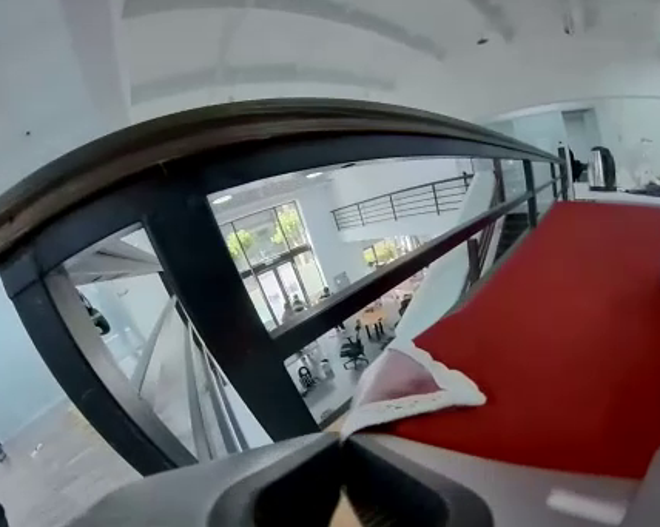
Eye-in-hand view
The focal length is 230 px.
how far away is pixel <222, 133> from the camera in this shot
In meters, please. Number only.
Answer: 0.181
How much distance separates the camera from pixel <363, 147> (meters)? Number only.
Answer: 0.276
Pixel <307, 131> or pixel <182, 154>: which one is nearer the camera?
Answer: pixel <182, 154>
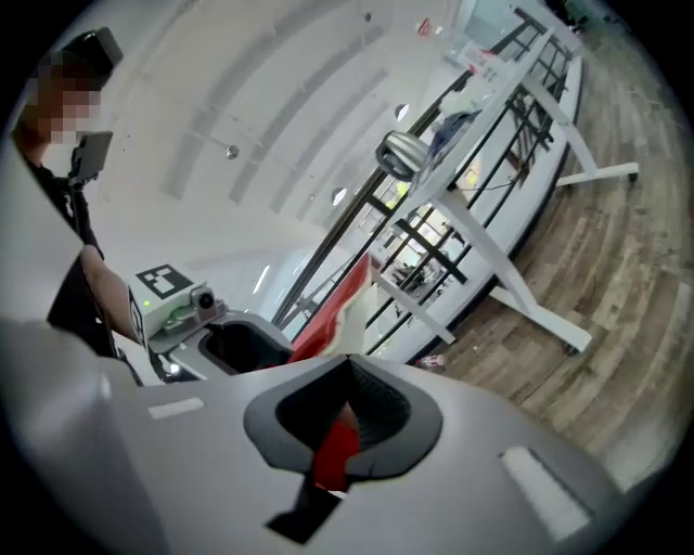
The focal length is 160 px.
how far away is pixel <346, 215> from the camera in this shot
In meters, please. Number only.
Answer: 0.964
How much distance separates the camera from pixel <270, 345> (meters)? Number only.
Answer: 0.160
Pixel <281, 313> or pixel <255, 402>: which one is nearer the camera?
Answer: pixel <255, 402>
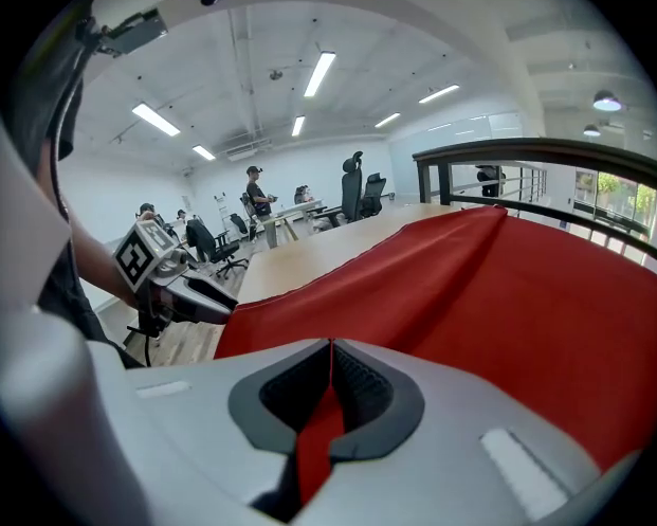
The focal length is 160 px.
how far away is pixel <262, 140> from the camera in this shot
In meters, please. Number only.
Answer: 4.171
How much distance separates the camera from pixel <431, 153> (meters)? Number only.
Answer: 0.614
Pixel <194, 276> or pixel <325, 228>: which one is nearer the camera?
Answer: pixel <194, 276>
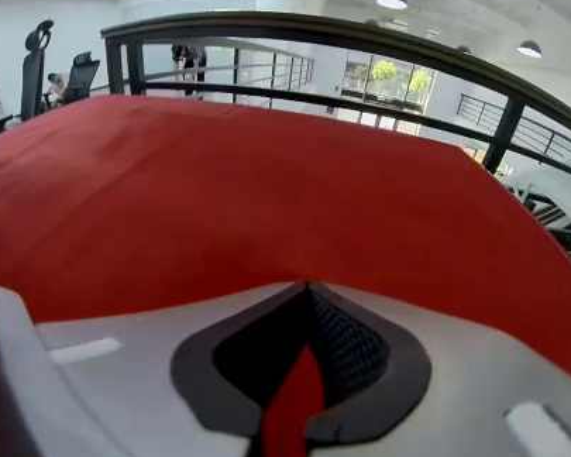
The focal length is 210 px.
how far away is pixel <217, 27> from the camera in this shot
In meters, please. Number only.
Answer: 0.447
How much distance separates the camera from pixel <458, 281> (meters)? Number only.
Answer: 0.152
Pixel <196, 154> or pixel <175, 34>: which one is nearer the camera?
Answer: pixel <196, 154>
